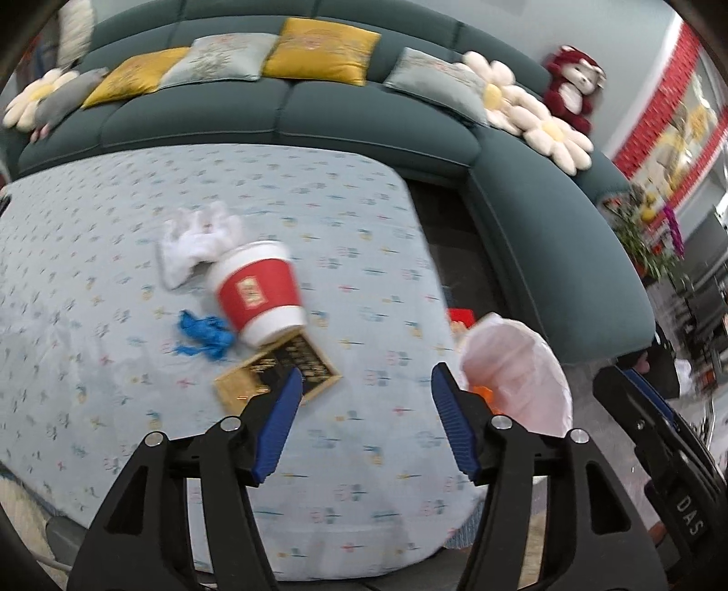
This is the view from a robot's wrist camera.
Q: which one closer to camera, the spot at pixel (185, 359) or the spot at pixel (473, 196)?
A: spot at pixel (185, 359)
Q: which one closer to camera, the spot at pixel (491, 255) or the spot at pixel (438, 243)?
A: spot at pixel (491, 255)
Q: which one closer to camera, the spot at pixel (330, 443) or the spot at pixel (433, 124)?
A: spot at pixel (330, 443)
Q: depth of the spot at pixel (378, 306)
[mm] Roughly is fine.
A: 293
Q: What is the true 3D distance from the spot at pixel (378, 306) to the spot at pixel (330, 443)? [mm] Roughly is fine.
A: 146
